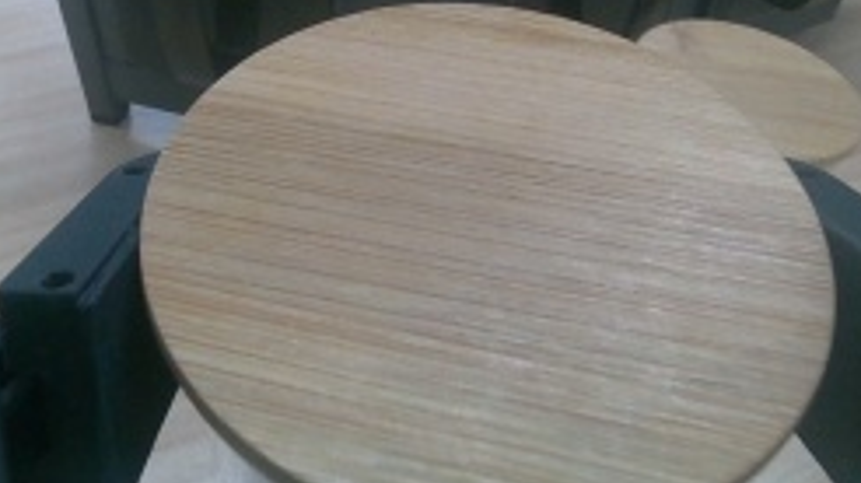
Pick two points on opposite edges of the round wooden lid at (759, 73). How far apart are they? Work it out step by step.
True size: about 6.3 cm
Endpoints: (692, 21), (852, 145)
Apparent size = sqrt((852 - 692)^2 + (145 - 21)^2) = 202 px
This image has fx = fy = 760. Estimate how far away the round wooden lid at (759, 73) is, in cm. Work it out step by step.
Distance = focal length * true size / apparent size = 760 * 6.3 / 202 = 23.7 cm
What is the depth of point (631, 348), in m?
0.06
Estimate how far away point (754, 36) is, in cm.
24.3
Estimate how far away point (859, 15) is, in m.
0.43
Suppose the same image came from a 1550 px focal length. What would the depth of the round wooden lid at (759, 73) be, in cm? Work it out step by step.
Distance = focal length * true size / apparent size = 1550 * 6.3 / 202 = 48.3 cm
